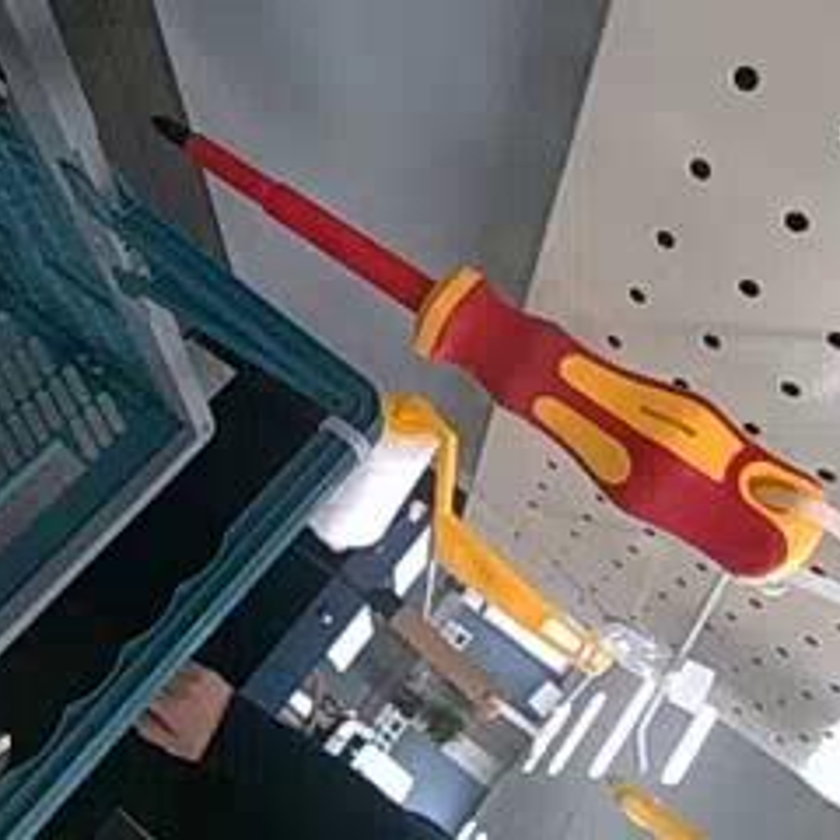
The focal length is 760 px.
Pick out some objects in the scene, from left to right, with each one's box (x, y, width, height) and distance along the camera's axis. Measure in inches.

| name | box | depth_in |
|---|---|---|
| red yellow screwdriver | [154, 116, 668, 465] | 6.2 |
| yellow tool | [385, 396, 227, 280] | 13.2 |

